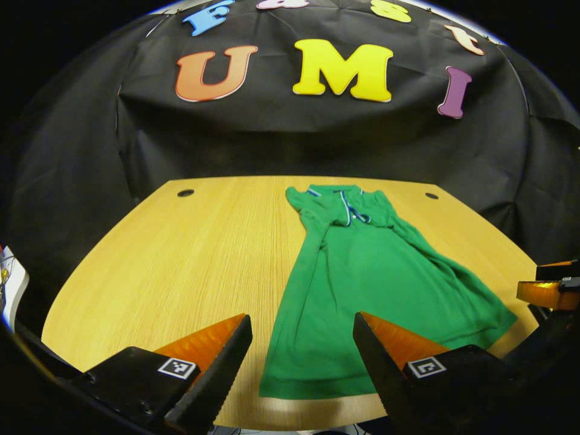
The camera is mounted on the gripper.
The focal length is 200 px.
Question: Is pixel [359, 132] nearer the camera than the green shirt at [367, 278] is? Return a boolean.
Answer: False

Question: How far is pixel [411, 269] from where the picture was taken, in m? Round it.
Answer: Roughly 0.26 m from the viewpoint.

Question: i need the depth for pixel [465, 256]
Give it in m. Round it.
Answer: About 0.27 m.

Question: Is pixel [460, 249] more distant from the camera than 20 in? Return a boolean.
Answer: False

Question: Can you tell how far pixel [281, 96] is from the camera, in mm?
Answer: Close to 502 mm.

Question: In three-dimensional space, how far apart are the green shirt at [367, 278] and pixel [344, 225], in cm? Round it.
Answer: Close to 15 cm.

